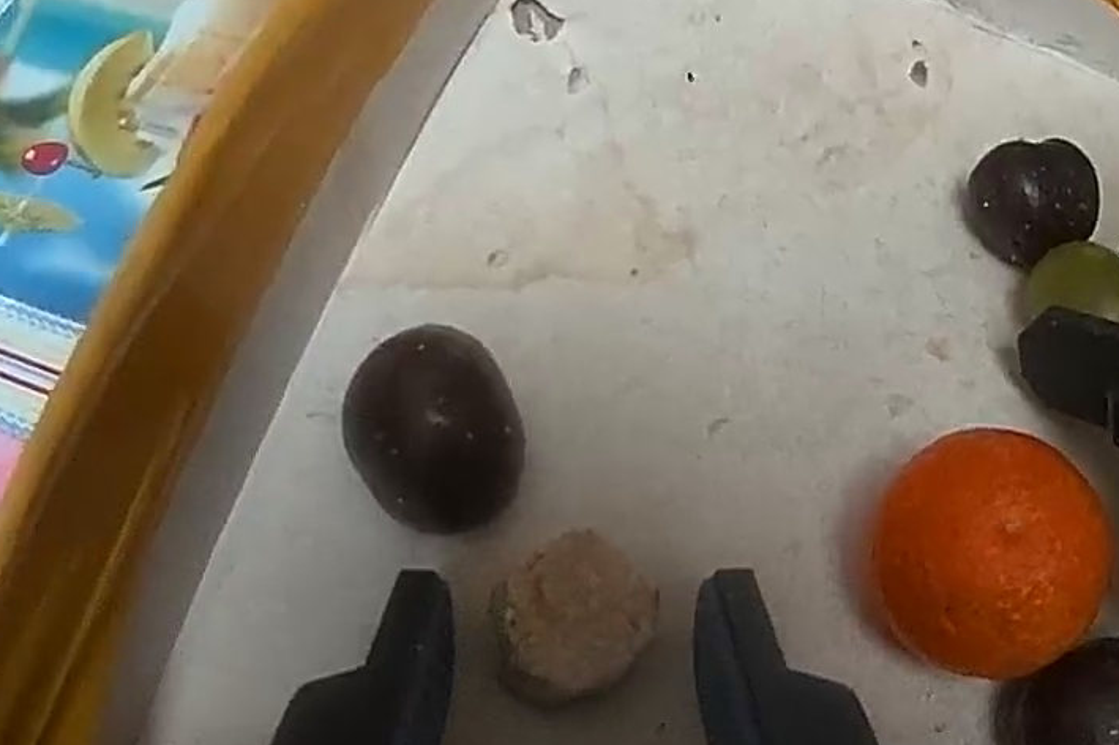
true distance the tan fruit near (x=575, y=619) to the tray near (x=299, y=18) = 8.6 cm
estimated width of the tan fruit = 2.3 cm
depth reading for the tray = 12.0 cm
